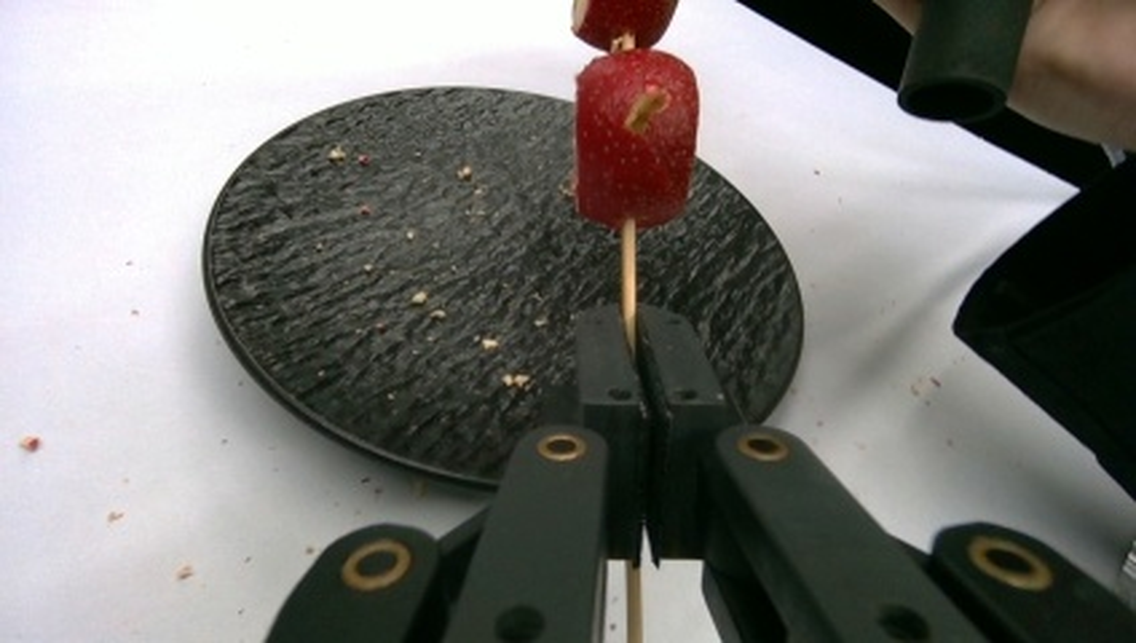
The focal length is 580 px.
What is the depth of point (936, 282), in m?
0.285
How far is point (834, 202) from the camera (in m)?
0.320
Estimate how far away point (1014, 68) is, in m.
0.140
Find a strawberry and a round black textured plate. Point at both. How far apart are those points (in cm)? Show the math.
Strawberry: pixel (636, 87), depth ≈ 9.1 cm
Round black textured plate: pixel (435, 218), depth ≈ 22.6 cm
Difference in the image plane ≈ 6.2 cm
Depth difference = 22.6 − 9.1 = 13.5 cm
Total distance = √(difference in the image plane² + depth difference²) = √(6.2² + 13.5²) = 14.9 cm
